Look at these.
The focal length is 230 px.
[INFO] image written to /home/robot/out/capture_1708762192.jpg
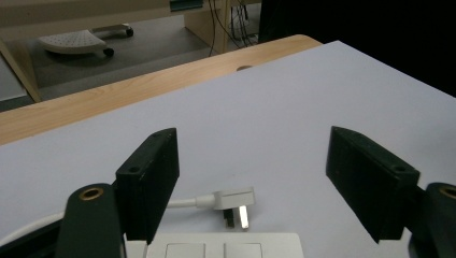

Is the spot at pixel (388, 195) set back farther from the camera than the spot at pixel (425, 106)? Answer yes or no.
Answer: No
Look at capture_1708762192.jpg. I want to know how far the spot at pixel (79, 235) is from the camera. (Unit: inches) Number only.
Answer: 2
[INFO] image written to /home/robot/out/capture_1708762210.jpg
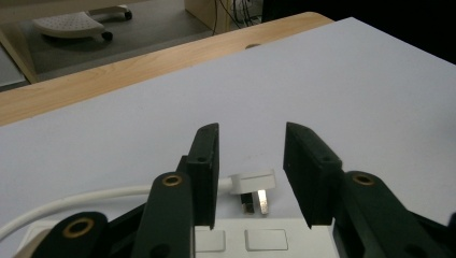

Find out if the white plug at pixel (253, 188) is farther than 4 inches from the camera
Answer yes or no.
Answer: Yes
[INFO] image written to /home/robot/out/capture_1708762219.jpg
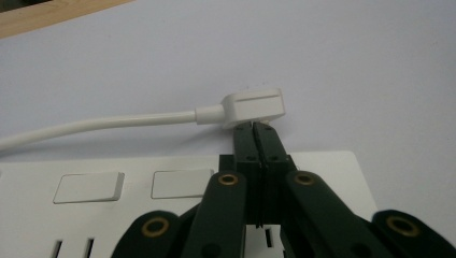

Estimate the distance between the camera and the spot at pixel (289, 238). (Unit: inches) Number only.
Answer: 3
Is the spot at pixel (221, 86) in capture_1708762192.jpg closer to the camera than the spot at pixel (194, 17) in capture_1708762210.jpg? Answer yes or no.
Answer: Yes
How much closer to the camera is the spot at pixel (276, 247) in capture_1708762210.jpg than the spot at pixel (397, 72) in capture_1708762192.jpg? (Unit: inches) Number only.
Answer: 12
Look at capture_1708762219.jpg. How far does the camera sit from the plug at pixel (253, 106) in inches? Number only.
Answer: 5
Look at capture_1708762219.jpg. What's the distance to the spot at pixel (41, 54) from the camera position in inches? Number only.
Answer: 8
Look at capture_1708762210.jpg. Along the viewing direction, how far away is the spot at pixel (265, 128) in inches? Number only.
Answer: 11
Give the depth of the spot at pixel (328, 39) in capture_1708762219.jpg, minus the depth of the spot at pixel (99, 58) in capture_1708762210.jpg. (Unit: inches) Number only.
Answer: -45
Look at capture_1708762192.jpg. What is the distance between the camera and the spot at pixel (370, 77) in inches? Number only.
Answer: 17
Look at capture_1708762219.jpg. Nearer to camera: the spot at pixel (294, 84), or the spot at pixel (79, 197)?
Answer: spot at pixel (79, 197)
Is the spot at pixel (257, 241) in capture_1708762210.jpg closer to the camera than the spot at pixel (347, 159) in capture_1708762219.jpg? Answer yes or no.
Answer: No
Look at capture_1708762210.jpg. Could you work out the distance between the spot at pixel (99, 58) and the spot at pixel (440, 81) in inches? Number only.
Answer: 60
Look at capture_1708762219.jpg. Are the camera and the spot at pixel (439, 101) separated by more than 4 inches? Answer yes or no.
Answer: Yes
